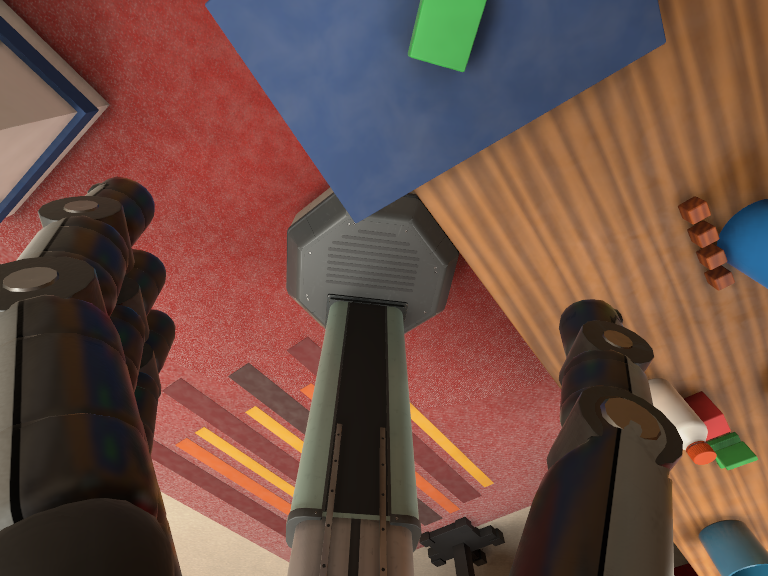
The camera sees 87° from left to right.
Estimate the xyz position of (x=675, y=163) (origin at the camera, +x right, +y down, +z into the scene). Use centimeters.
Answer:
(34.3, -14.6, 47.2)

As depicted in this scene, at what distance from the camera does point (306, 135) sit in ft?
1.333

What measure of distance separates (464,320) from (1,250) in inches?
67.36

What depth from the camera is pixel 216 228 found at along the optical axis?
1389 millimetres

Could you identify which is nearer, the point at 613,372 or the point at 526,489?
the point at 613,372

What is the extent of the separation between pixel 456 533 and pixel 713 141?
2502 millimetres

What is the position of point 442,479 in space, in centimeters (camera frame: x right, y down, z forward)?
(31.2, 102.2, 214.4)

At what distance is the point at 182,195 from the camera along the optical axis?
1.327m

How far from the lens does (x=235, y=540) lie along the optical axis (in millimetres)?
2492

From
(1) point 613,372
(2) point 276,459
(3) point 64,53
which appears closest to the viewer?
(1) point 613,372

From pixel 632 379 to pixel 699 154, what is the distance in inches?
20.05

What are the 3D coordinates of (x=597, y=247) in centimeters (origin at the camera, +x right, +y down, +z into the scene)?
(28.1, -5.3, 52.9)

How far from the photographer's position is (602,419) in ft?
0.283

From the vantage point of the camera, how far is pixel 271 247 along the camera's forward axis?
1428 mm

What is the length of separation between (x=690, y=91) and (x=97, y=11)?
136.3cm

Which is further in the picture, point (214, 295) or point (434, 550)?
point (434, 550)

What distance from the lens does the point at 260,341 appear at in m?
1.651

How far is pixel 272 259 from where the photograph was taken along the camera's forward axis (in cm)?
145.3

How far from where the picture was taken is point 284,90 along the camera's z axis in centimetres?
38.5

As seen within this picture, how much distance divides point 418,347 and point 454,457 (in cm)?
75.2

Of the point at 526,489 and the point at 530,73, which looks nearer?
the point at 530,73

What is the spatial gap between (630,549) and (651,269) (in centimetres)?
58.8

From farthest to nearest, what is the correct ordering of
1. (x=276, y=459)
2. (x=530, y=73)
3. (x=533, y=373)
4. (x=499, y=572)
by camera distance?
(x=499, y=572) > (x=276, y=459) > (x=533, y=373) > (x=530, y=73)
